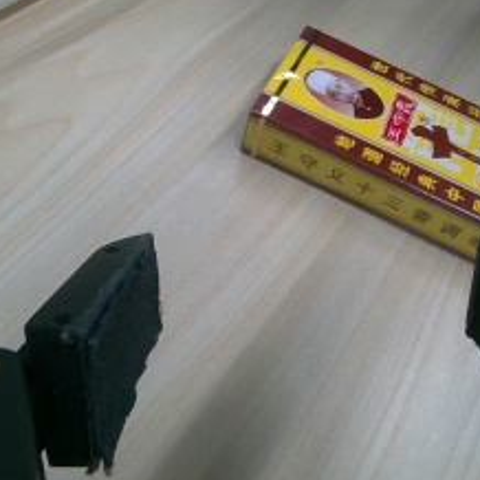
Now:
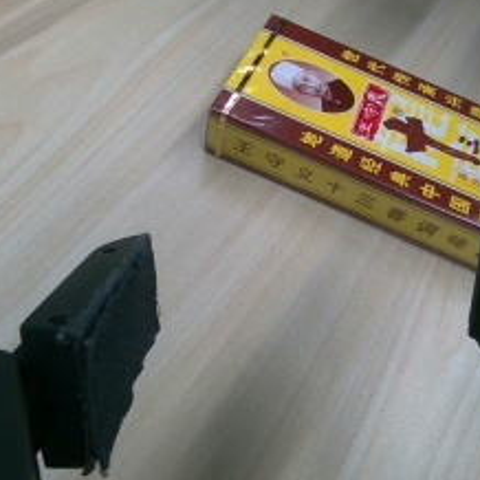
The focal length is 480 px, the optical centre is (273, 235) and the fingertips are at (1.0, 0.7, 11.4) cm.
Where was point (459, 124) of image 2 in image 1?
out of view
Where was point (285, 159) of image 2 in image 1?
[318, 160]
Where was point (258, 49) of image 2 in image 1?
[294, 57]
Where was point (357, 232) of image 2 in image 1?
[383, 232]
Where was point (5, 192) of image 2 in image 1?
[56, 182]
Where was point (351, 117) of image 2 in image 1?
[381, 124]
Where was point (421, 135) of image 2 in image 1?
[446, 142]
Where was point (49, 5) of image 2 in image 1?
[96, 10]
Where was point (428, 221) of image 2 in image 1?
[452, 223]
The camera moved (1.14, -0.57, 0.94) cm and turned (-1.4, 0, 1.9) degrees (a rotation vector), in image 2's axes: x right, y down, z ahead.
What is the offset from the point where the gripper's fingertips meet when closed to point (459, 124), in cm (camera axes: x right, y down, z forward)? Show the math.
Match in image 1: out of view, so can't triangulate
Depth by eye ≈ 17.5 cm
Right of the camera = (x - centre x) × depth / focal length = (459 - 273) × 17.5 / 480 = 6.8 cm
Down from the camera = (y - centre y) × depth / focal length = (124 - 235) × 17.5 / 480 = -4.0 cm
From the fingertips = (right, down, depth) - fingertips = (6.8, -4.0, 17.5) - (1.0, 0.7, 11.4) = (5.8, -4.7, 6.1) cm
Is that point where the fingertips would close? no
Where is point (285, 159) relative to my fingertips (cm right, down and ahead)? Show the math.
Match in image 1: (318, 160)
Lens distortion: small
Corrected for the turn = (318, 160) rotated by (1.4, 0, -1.9) degrees = (315, 146)
Parallax in x = 315 - 285 = 30 px
Pixels from centre = 315 - 273 = 42 px
Depth = (focal length × move right - pixels from centre × move ahead) / parallax = (480 × 1.14 - 42 × 0.94) / 30 = (547.2 - 39.48) / 30 = 507.72 / 30 = 16.9 cm
Right of the camera = (x - centre x) × depth / focal length = (285 - 273) × 16.9 / 480 = 0.4 cm
Down from the camera = (y - centre y) × depth / focal length = (159 - 235) × 16.9 / 480 = -2.7 cm
From the fingertips = (right, down, depth) - fingertips = (0.4, -2.7, 16.9) - (1.0, 0.7, 11.4) = (-0.6, -3.4, 5.5) cm
Is that point where the fingertips would close? no
